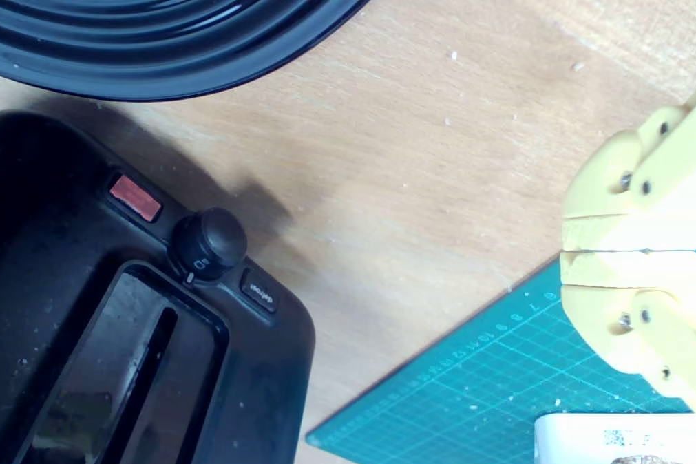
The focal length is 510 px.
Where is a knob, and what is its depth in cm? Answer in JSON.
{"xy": [207, 248], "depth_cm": 25.3}
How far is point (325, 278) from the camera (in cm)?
35.2
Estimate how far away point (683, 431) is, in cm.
36.0
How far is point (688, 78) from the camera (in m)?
0.209
